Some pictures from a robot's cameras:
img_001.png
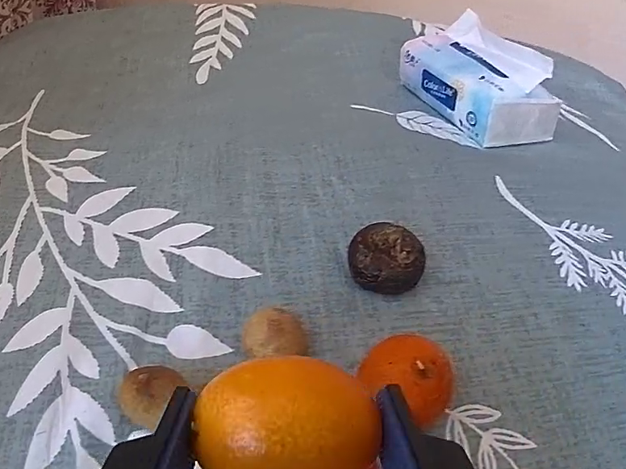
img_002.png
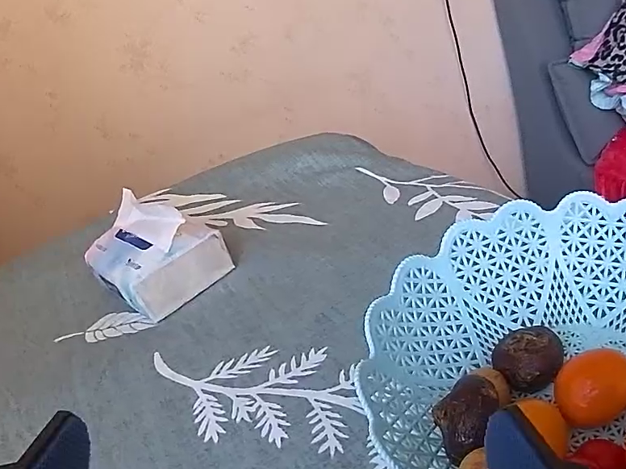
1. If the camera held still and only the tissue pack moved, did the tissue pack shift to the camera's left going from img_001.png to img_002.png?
yes
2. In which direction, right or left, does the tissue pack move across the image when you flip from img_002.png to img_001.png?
right
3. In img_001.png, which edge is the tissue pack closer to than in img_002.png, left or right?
right
